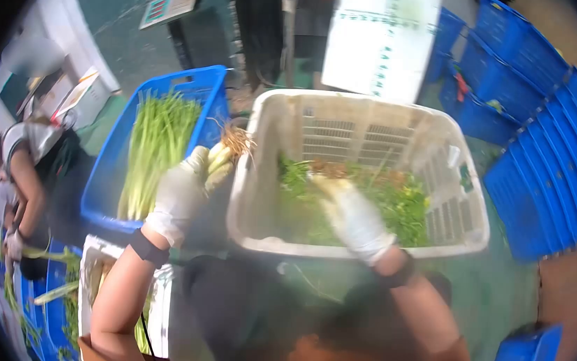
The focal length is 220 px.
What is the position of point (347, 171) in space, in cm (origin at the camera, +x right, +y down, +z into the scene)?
(25.4, -4.2, 90.2)

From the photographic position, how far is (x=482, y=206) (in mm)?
407

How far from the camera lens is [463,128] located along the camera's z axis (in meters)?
0.842

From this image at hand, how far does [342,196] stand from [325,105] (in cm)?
44.2

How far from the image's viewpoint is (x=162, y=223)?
0.742 feet

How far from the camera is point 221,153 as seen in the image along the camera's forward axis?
0.278 m

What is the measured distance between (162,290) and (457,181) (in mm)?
888

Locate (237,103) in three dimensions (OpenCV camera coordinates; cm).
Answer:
(-29.1, -43.6, 114.7)

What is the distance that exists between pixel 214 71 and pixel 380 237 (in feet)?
2.465

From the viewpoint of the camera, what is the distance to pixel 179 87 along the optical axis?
717 mm

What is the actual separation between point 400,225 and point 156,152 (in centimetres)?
87.1

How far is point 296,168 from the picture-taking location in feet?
2.900

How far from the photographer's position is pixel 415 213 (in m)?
0.702

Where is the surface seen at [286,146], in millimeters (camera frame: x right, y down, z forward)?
(-6, -130, 806)

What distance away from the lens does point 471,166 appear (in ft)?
1.574

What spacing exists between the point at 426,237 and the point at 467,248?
32.6 centimetres

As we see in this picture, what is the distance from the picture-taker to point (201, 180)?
0.267m
